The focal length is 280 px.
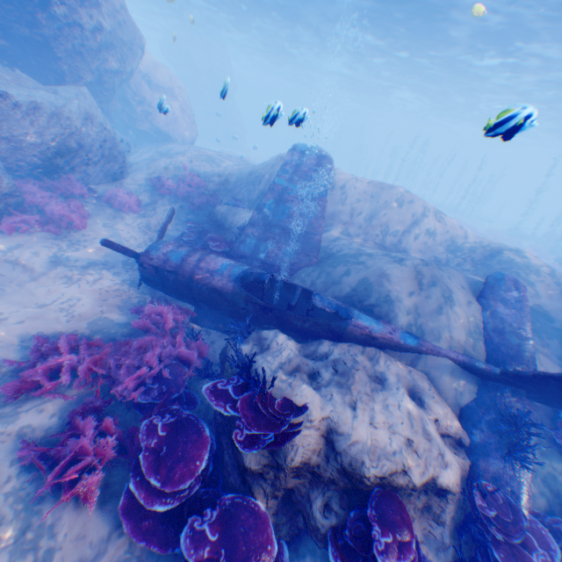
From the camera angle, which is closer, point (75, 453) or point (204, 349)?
point (75, 453)

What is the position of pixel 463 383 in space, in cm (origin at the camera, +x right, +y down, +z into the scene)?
(365, 205, 562)

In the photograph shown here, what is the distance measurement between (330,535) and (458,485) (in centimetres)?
226

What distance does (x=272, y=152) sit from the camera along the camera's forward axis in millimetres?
58719

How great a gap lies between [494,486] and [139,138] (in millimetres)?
24991

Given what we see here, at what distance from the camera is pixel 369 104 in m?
53.8

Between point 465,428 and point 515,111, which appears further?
point 465,428

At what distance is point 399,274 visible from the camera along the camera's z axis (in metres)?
6.77

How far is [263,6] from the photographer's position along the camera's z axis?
2341 cm

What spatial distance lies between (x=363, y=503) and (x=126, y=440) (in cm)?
382

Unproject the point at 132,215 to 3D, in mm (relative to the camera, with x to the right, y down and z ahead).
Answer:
(-6191, -2721, 11688)

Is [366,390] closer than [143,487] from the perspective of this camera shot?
No

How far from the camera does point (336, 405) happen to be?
4297 mm

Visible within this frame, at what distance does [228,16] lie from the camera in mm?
27938

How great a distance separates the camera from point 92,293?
24.4 feet

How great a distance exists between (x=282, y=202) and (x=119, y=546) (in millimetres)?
8722

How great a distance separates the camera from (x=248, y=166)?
15.1 m

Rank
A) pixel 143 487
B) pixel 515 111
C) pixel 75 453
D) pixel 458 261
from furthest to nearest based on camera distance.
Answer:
pixel 458 261 > pixel 75 453 > pixel 143 487 > pixel 515 111

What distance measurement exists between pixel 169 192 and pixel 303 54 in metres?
31.6

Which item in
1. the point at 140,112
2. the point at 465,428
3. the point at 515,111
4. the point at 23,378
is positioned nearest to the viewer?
the point at 515,111

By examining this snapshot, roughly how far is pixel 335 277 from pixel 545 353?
5.43 m

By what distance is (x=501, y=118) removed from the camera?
346 cm

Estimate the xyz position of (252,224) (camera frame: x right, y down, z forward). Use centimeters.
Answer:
(-92, -183, 909)
